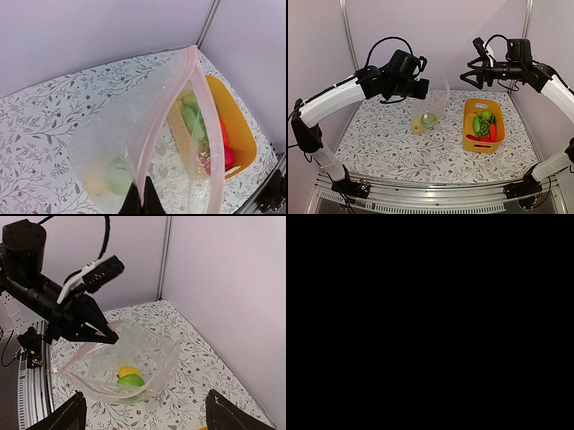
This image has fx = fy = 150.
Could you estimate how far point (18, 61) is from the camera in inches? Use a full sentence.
The camera is separated from point (18, 61) by 15.5 inches.
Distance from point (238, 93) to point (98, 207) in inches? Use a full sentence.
A straight line from point (98, 207) to point (238, 93) would be 29.5 inches long.
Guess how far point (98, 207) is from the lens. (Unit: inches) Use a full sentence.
From where the picture was taken, point (98, 207) is about 12.8 inches away.
